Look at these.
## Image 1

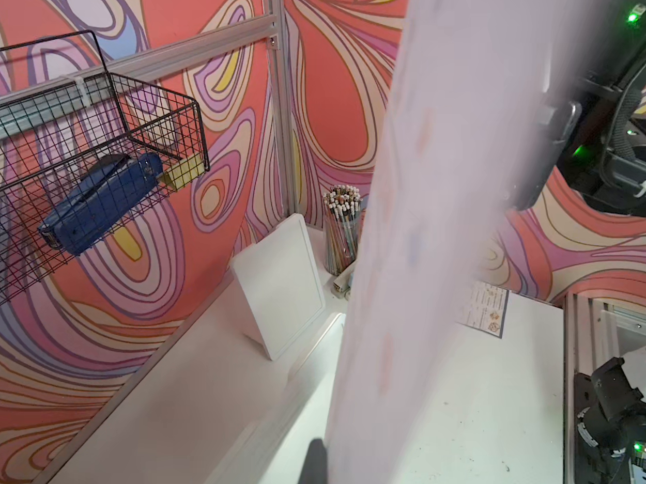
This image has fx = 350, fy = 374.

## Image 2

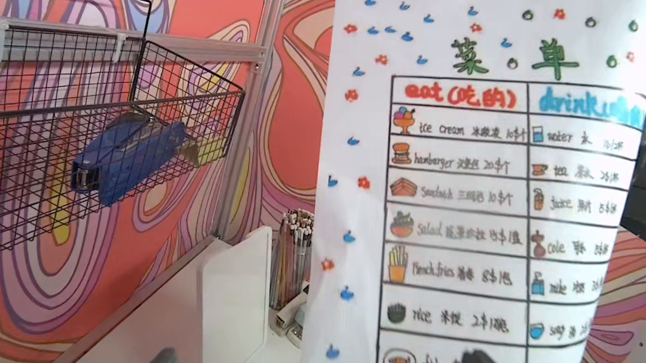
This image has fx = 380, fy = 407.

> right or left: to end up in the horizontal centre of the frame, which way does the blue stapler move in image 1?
Right.
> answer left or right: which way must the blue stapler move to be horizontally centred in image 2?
Right.
